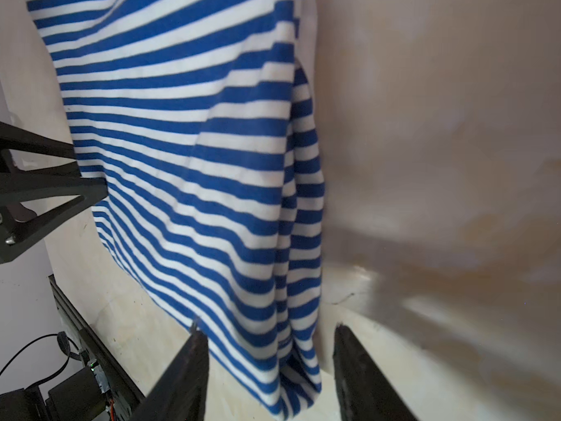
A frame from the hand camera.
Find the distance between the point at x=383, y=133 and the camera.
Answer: The distance between the lens and the point at x=383, y=133 is 3.3in.
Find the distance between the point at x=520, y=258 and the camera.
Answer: The distance between the lens and the point at x=520, y=258 is 2.9in.
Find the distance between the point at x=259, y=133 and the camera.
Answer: The distance between the lens and the point at x=259, y=133 is 3.1in.
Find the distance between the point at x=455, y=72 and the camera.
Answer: The distance between the lens and the point at x=455, y=72 is 2.7in.
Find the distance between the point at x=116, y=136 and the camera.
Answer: The distance between the lens and the point at x=116, y=136 is 6.2in.
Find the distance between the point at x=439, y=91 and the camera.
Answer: The distance between the lens and the point at x=439, y=91 is 2.8in.
